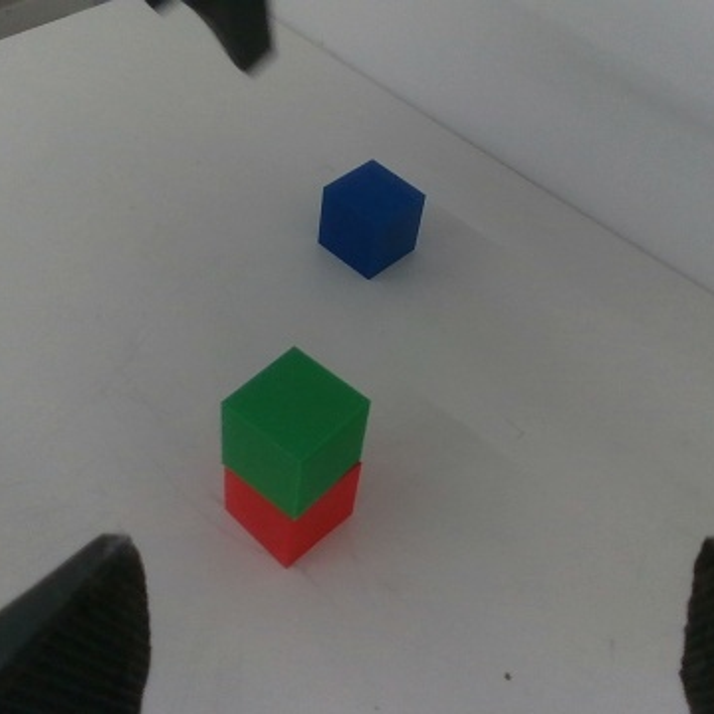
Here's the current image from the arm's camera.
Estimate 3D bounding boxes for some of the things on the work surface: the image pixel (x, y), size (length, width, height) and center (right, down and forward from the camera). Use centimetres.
- blue cube: [371, 217], [5.5, 5.1, 5.1], [0.9, -8.9, 61.8] cm

